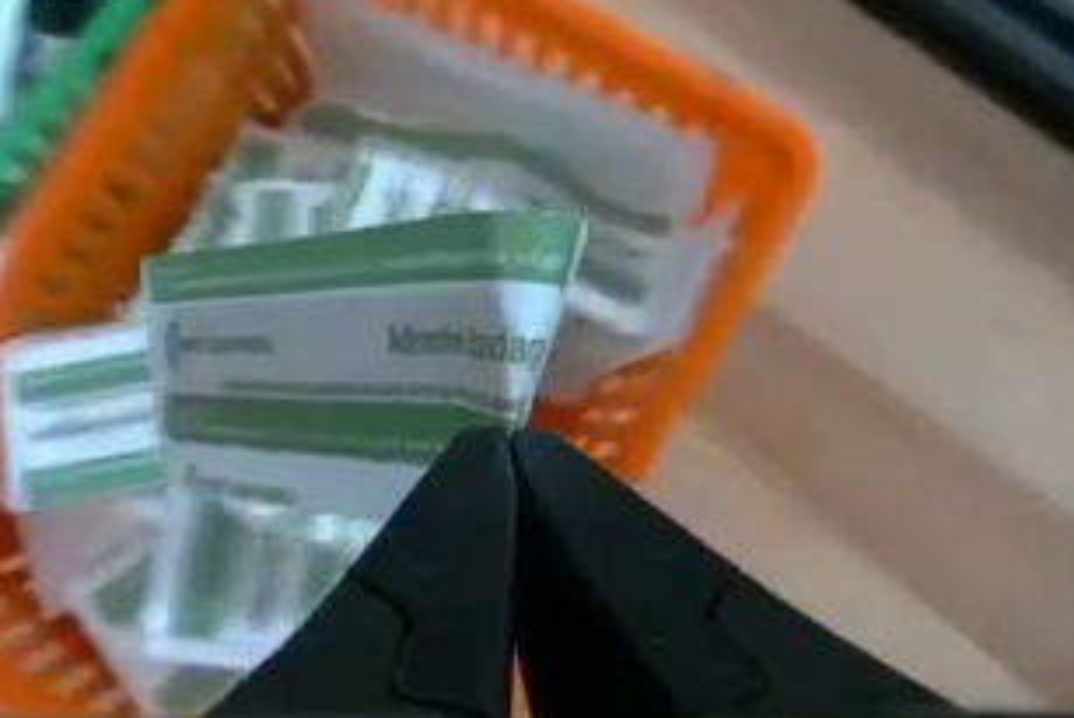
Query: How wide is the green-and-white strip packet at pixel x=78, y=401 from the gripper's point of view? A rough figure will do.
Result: About 3 centimetres
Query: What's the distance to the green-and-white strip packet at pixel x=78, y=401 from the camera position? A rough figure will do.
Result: About 19 centimetres
